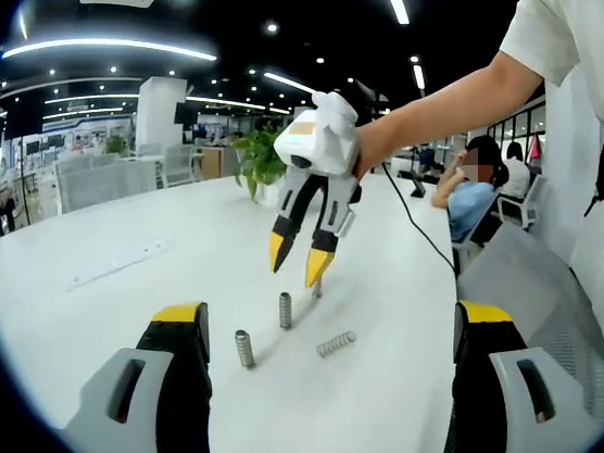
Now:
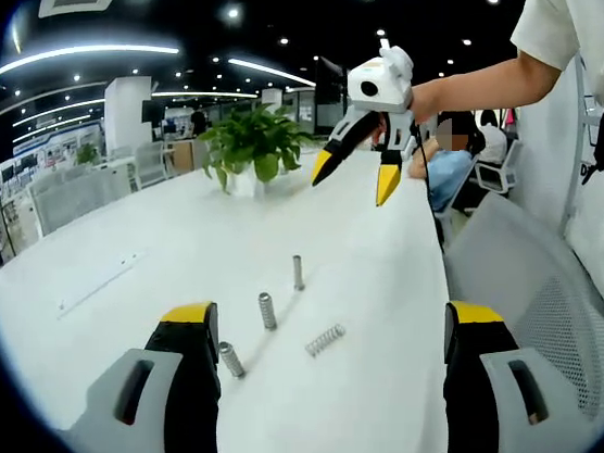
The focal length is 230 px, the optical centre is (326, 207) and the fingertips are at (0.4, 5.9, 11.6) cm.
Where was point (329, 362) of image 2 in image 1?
[338, 365]
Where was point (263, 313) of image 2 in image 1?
[281, 312]
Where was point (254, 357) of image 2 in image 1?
[266, 352]
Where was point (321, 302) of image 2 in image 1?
[336, 310]
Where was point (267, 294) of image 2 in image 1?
[288, 295]
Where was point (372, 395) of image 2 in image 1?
[375, 398]
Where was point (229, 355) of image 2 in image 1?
[244, 343]
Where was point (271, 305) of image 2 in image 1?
[289, 306]
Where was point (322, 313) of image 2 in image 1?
[336, 320]
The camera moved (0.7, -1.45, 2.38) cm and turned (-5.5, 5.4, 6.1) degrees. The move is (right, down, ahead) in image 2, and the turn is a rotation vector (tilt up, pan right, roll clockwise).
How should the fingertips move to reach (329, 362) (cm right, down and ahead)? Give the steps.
Match in image 1: (338, 365)
Lens distortion: large, but it has little effect on this depth
With the camera's turn undone = (338, 365) rotated by (5.5, -5.4, -6.1) degrees = (331, 333)
Parallax in y = 333 - 362 = -29 px
Pixels from centre = 333 - 207 = 126 px
Depth = (focal length × move down - pixels from centre × move ahead) / parallax = (230 × (-1.45) - 126 × 2.38) / (-29) = (-333.5 - 299.88) / (-29) = -633.38 / (-29) = 21.8 cm
Right of the camera ≈ 0.3 cm
Down from the camera ≈ 17.6 cm
From the fingertips = (right, down, depth) - fingertips = (0.3, 17.6, 21.8) - (0.4, 5.9, 11.6) = (-0.1, 11.7, 10.2) cm
Between the fingers? no
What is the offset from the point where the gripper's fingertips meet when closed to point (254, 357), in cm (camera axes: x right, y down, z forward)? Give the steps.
Match in image 1: (266, 352)
Lens distortion: too large to triangulate
Depth ≈ 21.5 cm
Right of the camera ≈ -8.3 cm
Down from the camera ≈ 17.5 cm
From the fingertips = (right, down, depth) - fingertips = (-8.3, 17.5, 21.5) - (0.4, 5.9, 11.6) = (-8.7, 11.6, 9.9) cm
Between the fingers? no
